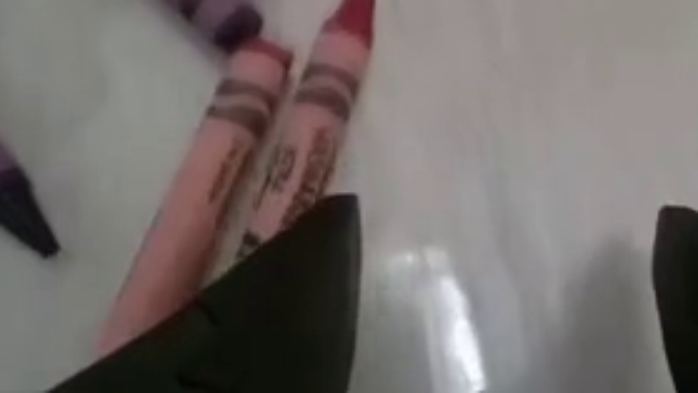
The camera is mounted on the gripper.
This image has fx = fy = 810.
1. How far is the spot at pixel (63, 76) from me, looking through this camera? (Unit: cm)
That's 12.8 centimeters.
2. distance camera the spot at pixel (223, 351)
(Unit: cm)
About 6.7 centimeters.
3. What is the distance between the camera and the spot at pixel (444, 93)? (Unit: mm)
The depth is 127 millimeters.
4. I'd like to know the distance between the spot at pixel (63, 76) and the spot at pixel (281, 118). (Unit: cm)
3.4 centimeters or so.
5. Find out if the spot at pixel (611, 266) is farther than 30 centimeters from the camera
no
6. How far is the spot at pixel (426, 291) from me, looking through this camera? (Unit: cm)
Looks like 12.2 centimeters.
